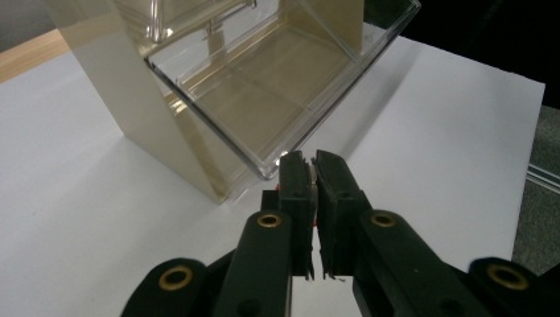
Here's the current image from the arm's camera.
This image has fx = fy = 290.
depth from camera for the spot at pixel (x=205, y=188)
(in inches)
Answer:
9.2 inches
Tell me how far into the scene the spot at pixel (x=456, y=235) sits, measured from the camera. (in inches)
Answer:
9.1 inches
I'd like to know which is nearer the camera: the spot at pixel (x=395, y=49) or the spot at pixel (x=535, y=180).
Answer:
the spot at pixel (x=395, y=49)
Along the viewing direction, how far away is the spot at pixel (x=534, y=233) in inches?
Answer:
37.9 inches
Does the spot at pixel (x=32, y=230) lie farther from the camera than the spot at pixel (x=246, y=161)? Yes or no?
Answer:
yes
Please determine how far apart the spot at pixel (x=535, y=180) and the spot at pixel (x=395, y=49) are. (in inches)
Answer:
43.2 inches
